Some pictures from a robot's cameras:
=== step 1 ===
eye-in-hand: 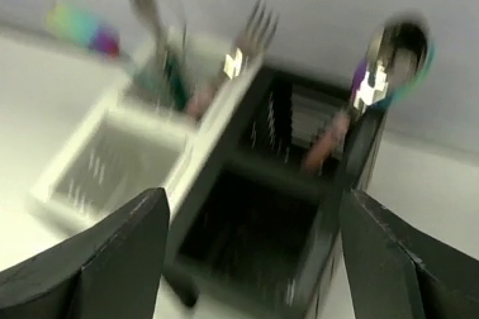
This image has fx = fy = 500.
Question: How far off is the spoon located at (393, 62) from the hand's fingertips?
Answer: Estimated at 22.8 cm.

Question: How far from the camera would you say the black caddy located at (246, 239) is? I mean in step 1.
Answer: Its depth is about 43.5 cm.

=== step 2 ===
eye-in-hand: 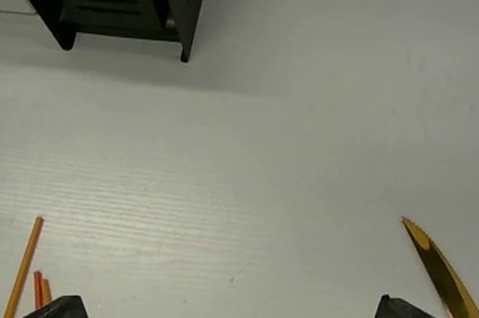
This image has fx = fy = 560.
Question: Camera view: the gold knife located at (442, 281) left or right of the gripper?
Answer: Should be right.

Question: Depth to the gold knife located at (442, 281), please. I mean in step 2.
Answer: About 37.1 cm from the camera.

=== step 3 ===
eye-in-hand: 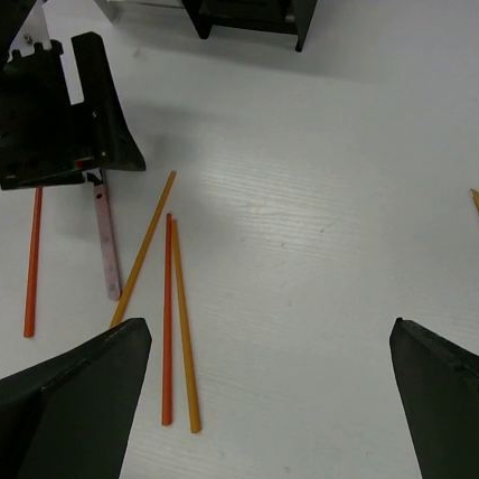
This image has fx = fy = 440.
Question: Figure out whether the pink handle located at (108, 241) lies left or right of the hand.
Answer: It's left for the pink handle located at (108, 241).

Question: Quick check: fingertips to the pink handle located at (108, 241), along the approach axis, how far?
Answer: I'd say 20.7 cm.

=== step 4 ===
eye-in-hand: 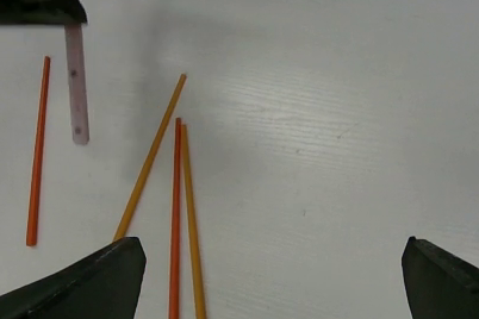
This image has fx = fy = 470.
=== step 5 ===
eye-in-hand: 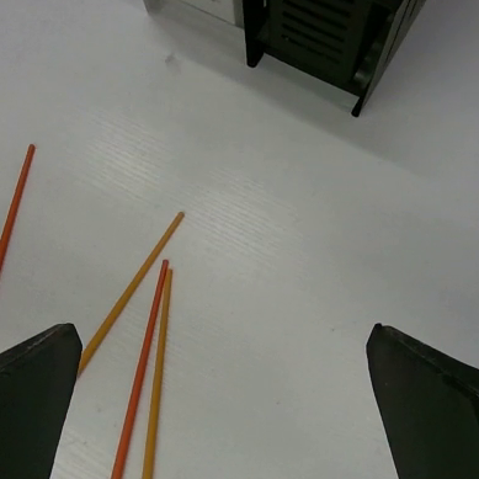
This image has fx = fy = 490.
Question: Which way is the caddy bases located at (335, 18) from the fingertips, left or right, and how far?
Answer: Probably 7.6 cm right.

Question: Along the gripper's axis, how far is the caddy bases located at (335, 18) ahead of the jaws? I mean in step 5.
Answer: About 25.7 cm, forward only.

